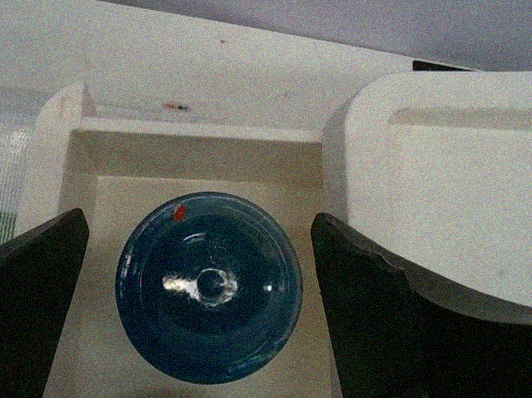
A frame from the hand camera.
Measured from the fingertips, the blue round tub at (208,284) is 2.1 cm away.
